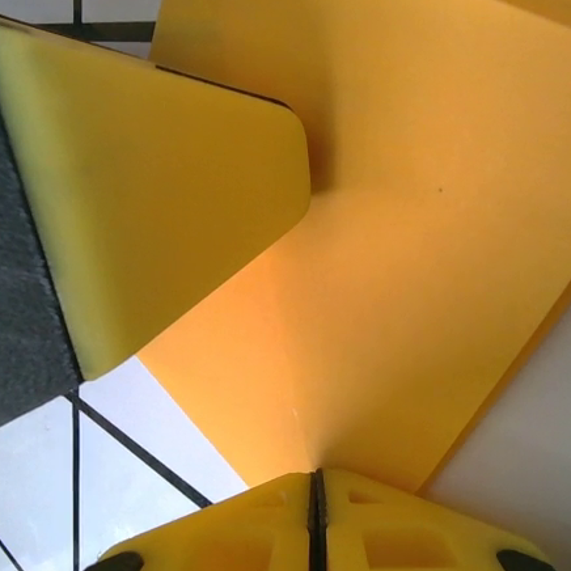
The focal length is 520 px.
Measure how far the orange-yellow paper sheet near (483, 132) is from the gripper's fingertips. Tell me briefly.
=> The distance from the fingertips to the orange-yellow paper sheet near (483, 132) is 2.6 inches.
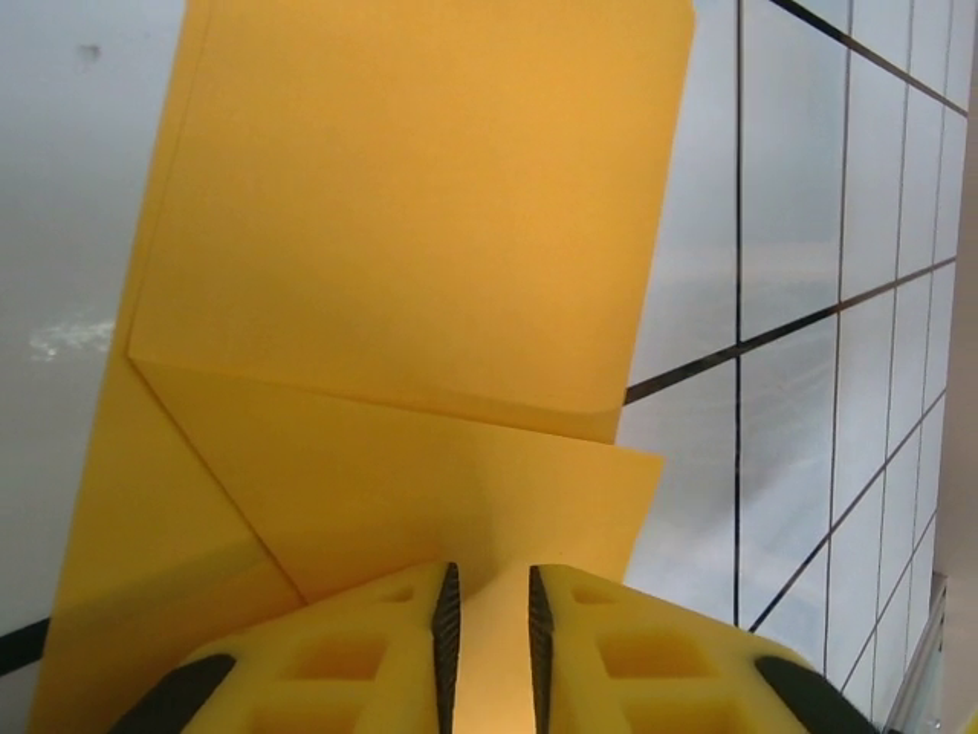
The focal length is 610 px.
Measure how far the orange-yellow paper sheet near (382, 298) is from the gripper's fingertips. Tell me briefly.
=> The distance from the fingertips to the orange-yellow paper sheet near (382, 298) is 1.9 inches.
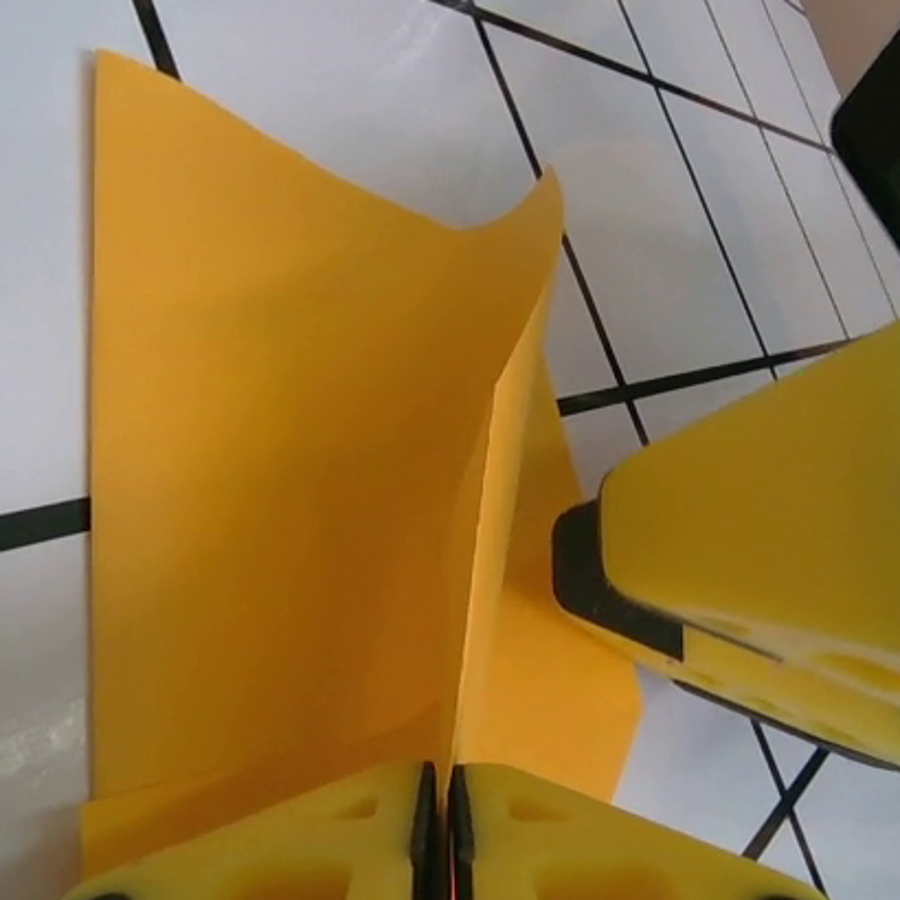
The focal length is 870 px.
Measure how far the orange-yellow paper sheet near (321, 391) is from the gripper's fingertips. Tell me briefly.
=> The distance from the fingertips to the orange-yellow paper sheet near (321, 391) is 2.6 inches.
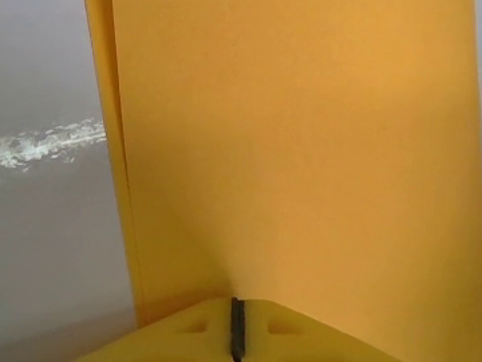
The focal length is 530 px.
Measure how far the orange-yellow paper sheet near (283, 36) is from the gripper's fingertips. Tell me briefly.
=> The distance from the fingertips to the orange-yellow paper sheet near (283, 36) is 2.1 inches.
